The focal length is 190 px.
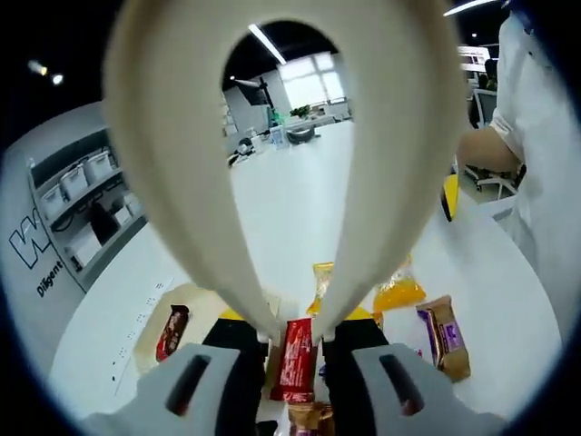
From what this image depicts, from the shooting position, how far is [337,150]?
689mm

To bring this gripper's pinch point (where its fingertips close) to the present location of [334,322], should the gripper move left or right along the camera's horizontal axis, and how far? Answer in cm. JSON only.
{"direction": "right", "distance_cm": 1.9}

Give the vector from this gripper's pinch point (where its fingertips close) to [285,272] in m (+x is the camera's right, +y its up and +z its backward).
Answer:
(-0.009, -0.022, -0.121)

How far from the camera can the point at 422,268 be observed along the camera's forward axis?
175mm

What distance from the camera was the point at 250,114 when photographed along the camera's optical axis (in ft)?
12.873

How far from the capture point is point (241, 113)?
12.902 ft

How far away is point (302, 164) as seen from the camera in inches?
25.59

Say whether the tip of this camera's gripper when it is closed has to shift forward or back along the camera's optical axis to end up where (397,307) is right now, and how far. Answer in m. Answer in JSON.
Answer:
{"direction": "forward", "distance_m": 0.025}

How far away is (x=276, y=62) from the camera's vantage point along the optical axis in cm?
379.4

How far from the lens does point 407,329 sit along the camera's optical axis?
0.128m

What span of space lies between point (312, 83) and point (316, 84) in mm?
106

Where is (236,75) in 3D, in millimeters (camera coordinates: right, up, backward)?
(-1505, 3666, -3809)

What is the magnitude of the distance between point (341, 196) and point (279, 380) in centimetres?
32.9

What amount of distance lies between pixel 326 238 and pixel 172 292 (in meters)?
0.244

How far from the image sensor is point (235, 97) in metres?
3.776

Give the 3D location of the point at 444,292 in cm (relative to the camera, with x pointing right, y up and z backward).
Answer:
(15.2, -7.6, -13.9)

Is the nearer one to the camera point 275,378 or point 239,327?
point 239,327

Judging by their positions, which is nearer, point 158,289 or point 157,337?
point 157,337

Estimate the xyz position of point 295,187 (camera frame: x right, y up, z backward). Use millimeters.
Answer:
(2, 76, -484)

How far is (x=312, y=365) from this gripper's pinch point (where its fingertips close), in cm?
7.4

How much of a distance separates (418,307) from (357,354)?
12.8cm

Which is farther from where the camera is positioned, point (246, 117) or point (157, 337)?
point (246, 117)

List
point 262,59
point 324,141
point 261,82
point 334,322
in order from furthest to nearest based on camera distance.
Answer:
point 262,59
point 261,82
point 324,141
point 334,322

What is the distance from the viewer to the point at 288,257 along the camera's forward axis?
0.884 feet

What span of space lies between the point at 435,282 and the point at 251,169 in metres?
0.842

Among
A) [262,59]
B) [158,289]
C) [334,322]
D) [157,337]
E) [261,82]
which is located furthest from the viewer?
[262,59]

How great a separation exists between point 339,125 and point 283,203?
115.9 centimetres
